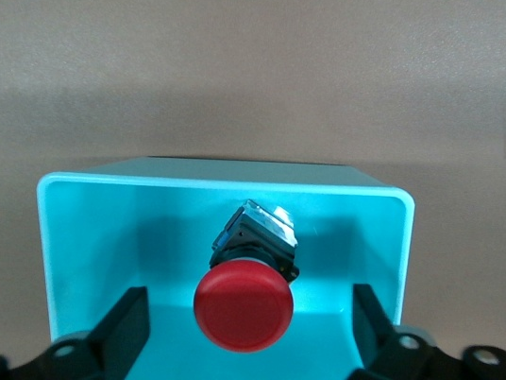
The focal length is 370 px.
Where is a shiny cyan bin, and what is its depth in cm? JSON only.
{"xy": [138, 221], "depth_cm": 21.1}
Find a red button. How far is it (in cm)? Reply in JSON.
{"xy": [244, 299], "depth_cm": 13.4}
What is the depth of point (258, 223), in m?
0.16
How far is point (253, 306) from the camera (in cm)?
13.5
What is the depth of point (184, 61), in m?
0.20
